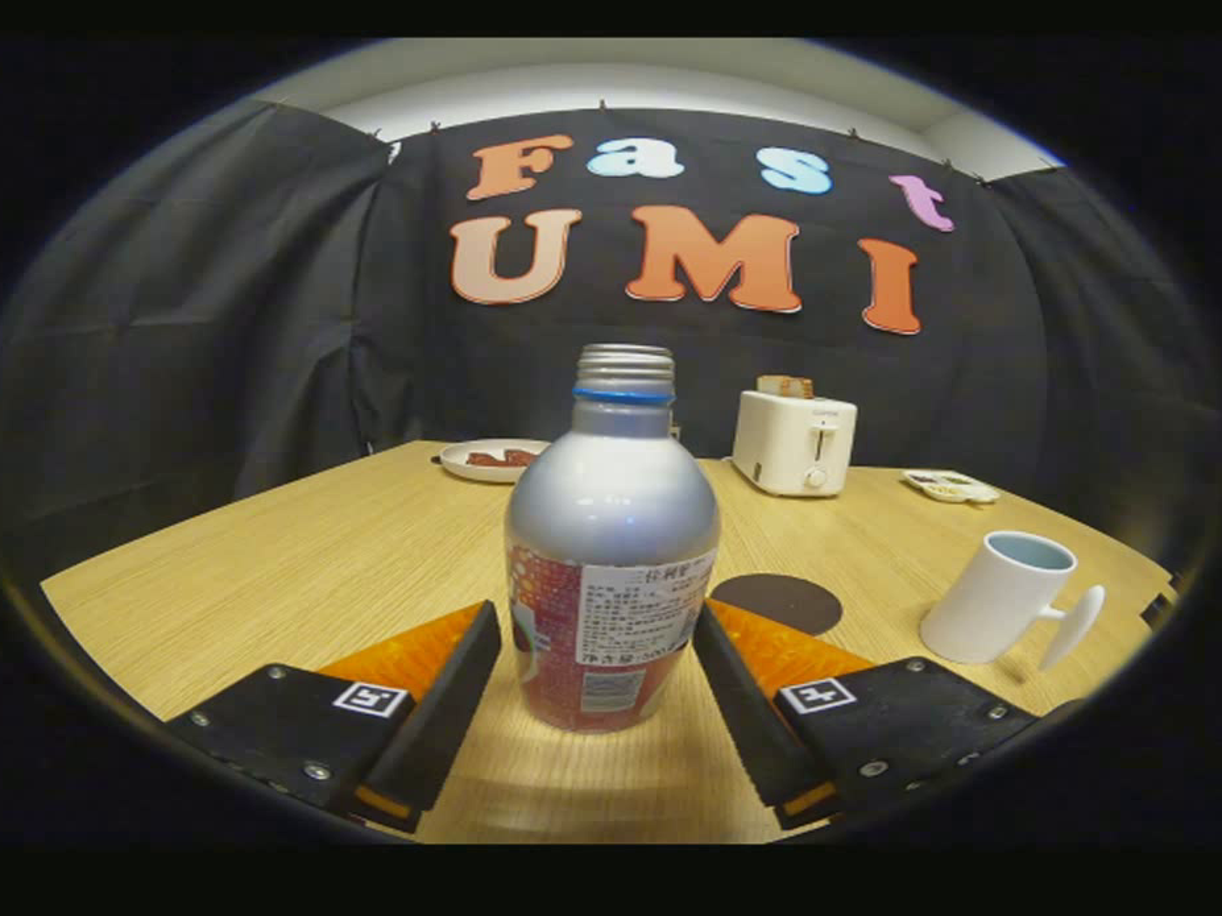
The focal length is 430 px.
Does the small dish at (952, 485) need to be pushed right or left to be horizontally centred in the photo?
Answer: Left.
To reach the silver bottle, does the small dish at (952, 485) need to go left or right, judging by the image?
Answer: Left.
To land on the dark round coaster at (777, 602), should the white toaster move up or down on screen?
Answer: Down.
